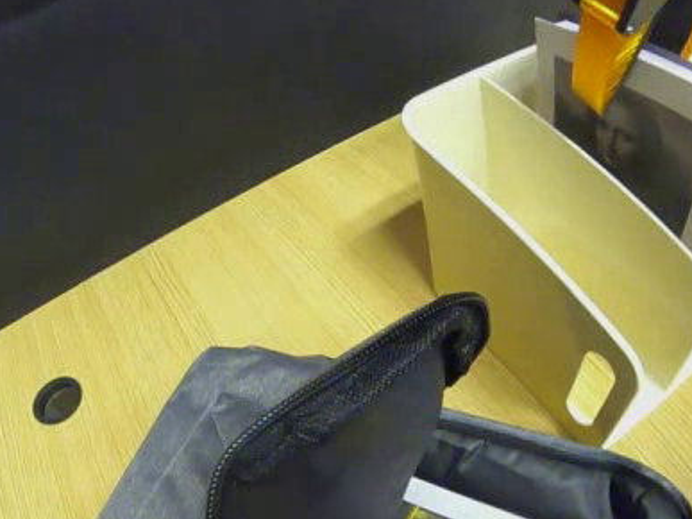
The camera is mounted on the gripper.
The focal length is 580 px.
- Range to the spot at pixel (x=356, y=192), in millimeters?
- 623 mm
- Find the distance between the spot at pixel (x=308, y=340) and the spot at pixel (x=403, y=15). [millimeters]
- 399 mm
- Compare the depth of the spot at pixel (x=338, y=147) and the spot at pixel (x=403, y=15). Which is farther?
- The spot at pixel (x=338, y=147)
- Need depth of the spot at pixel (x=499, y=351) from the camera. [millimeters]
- 455 mm
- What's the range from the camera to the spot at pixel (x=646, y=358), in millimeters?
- 405 mm
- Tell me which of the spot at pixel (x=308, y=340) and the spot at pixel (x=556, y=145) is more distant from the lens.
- The spot at pixel (x=308, y=340)
